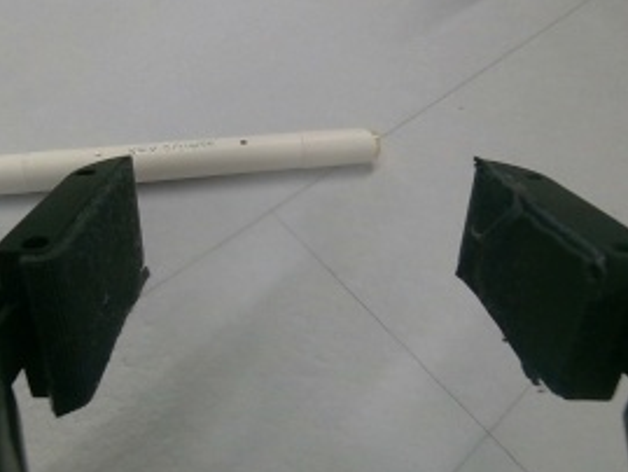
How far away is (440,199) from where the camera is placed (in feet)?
0.601

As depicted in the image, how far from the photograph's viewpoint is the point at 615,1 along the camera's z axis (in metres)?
0.268

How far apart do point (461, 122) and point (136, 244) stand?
144 mm

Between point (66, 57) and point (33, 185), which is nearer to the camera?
point (33, 185)

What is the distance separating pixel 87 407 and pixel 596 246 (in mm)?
121

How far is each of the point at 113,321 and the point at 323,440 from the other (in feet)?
0.228

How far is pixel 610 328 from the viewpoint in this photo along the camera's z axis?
0.271ft

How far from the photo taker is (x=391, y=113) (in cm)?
20.2

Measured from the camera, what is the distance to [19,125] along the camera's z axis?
17.3 cm

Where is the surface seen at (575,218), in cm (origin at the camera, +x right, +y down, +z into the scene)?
(4.3, -0.3, 8.8)

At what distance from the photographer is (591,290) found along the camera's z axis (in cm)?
8.0

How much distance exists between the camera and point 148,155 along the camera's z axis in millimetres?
162

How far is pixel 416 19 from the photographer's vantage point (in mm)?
236

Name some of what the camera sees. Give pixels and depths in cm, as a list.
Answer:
- white marker [155,162]: 16.2 cm

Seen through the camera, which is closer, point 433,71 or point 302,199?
point 302,199

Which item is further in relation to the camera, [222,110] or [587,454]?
[222,110]

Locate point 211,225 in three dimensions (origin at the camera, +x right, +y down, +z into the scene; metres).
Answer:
(-0.034, -0.003, 0.163)
